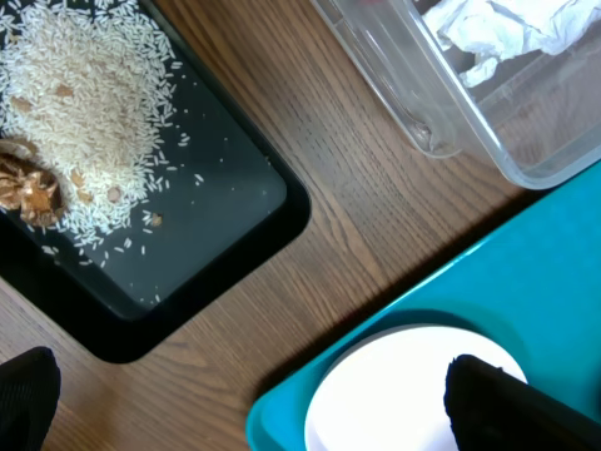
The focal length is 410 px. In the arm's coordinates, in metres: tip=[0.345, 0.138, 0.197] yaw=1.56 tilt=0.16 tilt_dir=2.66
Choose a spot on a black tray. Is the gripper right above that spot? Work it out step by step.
Black tray: at (234, 218)
Spot straight below the gripper: (233, 186)
Gap right in the picture ≈ 0.000 m
Gap up in the picture ≈ -0.024 m
Picture right, in the arm's axes = (cos(yaw), sin(yaw)) = (cos(1.56), sin(1.56)) = (0.011, 1.000)
Picture up, in the arm's axes = (-sin(yaw), cos(yaw)) = (-1.000, 0.011)
Move = gap right × picture right + gap up × picture up = 0.000 × (0.011, 1.000) + (-0.024) × (-1.000, 0.011) = (0.024, 0.000) m
Target = tip + move = (0.345, 0.138) + (0.024, 0.000) = (0.369, 0.138) m
Distance to move = √(0.024² + 0.000²) = 0.024 m
Lined up (within 0.02 m)? 0.024 ≥ 0.02, so no
